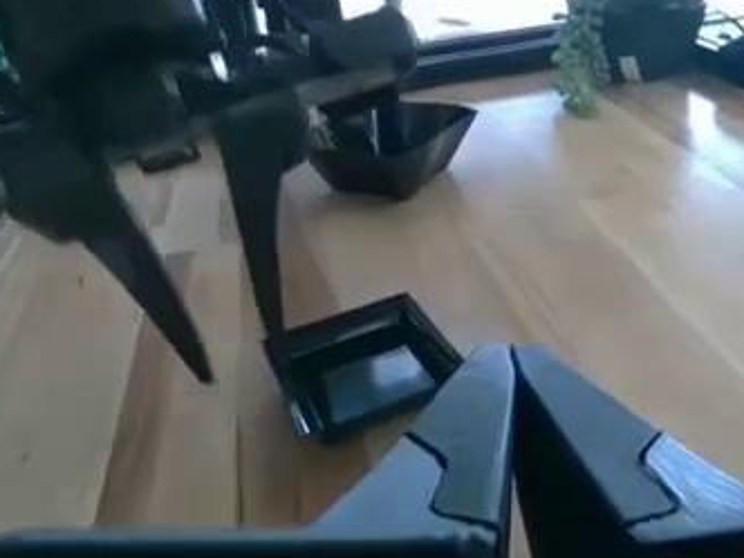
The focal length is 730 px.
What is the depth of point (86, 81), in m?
0.216
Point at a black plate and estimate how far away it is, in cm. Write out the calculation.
Location: (368, 359)
Edge pixels: (286, 397), (441, 332)
Span in pixels = √((441 − 286)² + (397 − 332)²) = 168 px
Real span ≈ 6.2 cm
Distance from the camera = focal length × real span / span in pixels = 730 × 6.2 / 168 = 26.9 cm
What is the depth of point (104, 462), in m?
0.255
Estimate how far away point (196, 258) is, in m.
0.384
